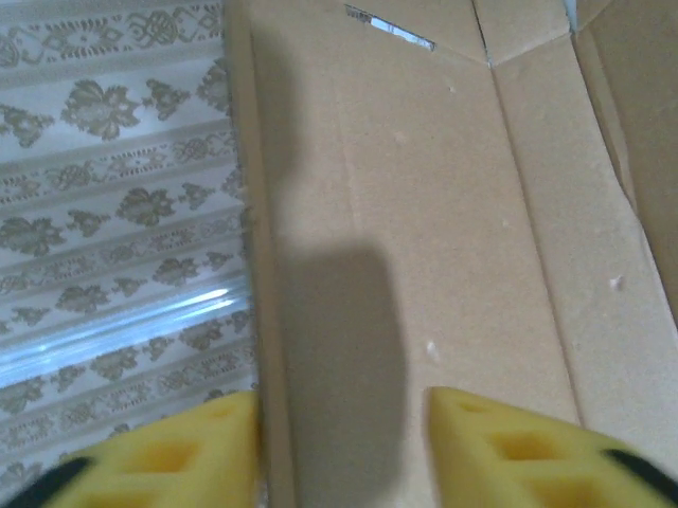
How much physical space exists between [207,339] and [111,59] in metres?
0.43

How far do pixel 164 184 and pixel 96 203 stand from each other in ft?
0.27

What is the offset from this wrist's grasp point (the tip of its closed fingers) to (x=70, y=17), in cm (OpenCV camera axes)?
(-23.6, -24.0, 26.1)

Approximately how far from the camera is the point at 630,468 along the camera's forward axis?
2.38 inches

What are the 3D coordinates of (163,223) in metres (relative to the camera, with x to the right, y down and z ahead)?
(-0.244, -0.041, 0.563)

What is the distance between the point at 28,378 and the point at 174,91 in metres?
0.51

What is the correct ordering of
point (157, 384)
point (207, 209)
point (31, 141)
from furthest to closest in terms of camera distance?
1. point (157, 384)
2. point (207, 209)
3. point (31, 141)

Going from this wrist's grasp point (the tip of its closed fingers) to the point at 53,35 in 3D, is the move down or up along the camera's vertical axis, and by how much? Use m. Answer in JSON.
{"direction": "up", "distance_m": 0.227}

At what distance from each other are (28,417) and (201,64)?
0.56 metres

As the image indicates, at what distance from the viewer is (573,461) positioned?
0.211 ft

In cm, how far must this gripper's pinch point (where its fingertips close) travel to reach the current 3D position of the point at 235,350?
61.0

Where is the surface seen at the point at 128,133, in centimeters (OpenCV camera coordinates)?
(-23.5, -13.2, 45.1)

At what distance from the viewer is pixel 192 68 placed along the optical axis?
1.395 ft

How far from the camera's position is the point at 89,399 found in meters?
0.61

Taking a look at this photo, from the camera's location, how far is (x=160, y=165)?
496 mm

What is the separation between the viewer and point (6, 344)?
1.996 ft

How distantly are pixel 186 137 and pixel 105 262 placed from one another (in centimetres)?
22.9

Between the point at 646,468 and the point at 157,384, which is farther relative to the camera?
the point at 157,384

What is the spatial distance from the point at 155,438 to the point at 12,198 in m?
0.51

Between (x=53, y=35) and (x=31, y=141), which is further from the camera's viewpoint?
(x=31, y=141)

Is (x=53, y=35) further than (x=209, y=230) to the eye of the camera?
No

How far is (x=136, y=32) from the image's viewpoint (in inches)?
15.01

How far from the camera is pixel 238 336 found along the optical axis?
681 millimetres

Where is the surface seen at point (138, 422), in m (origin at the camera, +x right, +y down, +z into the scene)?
(-0.294, 0.245, 0.592)

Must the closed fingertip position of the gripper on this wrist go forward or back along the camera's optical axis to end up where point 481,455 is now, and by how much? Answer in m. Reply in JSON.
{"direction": "back", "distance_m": 0.026}

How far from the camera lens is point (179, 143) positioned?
0.48 meters

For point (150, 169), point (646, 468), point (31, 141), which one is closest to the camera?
point (646, 468)
